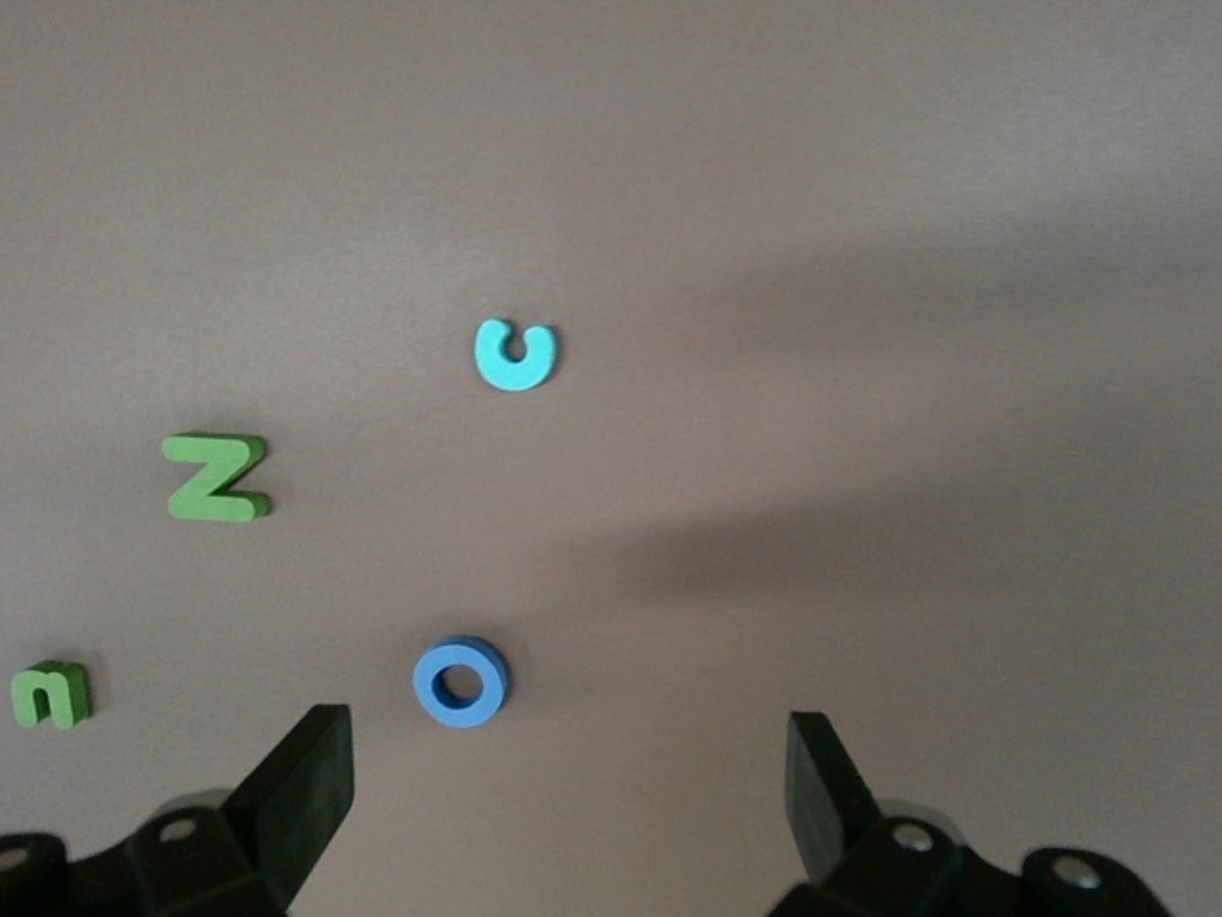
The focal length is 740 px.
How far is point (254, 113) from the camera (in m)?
0.232
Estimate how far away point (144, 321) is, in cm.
24.9
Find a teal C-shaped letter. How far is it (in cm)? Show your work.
Position in the image: (506, 373)
Edges: (473, 350), (554, 363)
Apparent span = √((554 - 473)² + (363 - 350)²) = 82 px
Physical span ≈ 2.6 cm
Distance = focal length · physical span / apparent span = 740 · 2.6 / 82 = 23.5 cm
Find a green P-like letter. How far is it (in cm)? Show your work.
Position in the image: (52, 688)
Edges: (51, 661), (51, 717)
Apparent span = 717 - 661 = 56 px
Physical span ≈ 2.1 cm
Distance = focal length · physical span / apparent span = 740 · 2.1 / 56 = 27.8 cm
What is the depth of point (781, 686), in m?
0.260
